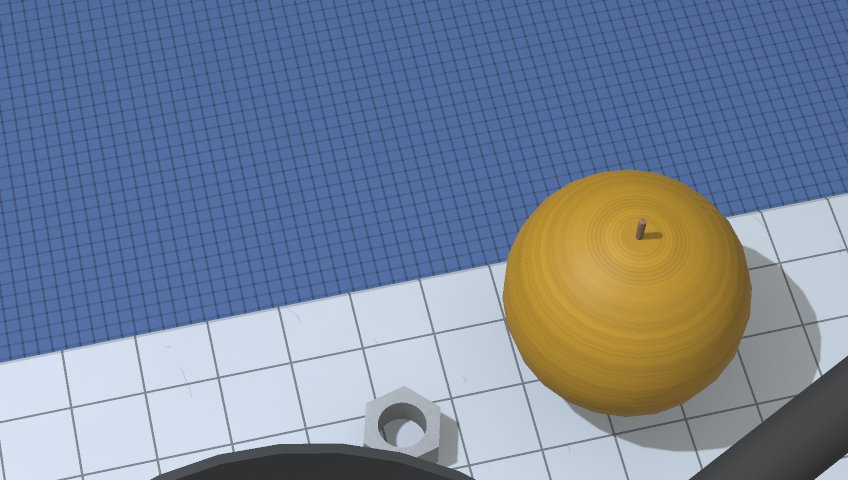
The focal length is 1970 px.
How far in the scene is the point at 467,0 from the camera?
1717mm

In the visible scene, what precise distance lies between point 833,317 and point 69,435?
275 millimetres

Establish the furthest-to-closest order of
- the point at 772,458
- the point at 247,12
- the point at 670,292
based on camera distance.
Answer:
the point at 247,12
the point at 670,292
the point at 772,458

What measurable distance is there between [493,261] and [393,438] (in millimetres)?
909

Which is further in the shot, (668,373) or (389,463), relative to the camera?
(668,373)

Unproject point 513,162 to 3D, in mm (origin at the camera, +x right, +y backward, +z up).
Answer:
(74, -1636, 64)

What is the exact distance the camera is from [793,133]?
165.5cm

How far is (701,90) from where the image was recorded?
1.675 m

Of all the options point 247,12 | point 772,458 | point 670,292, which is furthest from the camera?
point 247,12

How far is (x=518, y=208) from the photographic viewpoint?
5.297ft

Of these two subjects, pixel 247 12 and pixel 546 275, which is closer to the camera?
pixel 546 275

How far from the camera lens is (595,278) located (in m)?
0.633

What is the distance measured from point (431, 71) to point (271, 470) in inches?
44.67

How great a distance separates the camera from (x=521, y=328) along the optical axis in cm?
65.4

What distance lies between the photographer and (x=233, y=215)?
5.270 ft

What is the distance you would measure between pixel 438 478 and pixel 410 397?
12.2cm

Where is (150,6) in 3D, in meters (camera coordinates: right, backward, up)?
(-0.237, -1.708, 0.203)

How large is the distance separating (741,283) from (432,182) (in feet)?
3.222

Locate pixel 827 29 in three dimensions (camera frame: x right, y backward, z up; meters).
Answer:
(0.350, -1.709, 0.183)

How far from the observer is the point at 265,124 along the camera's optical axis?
1650 millimetres

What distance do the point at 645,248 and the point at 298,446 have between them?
5.63 inches

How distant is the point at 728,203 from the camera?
5.317ft
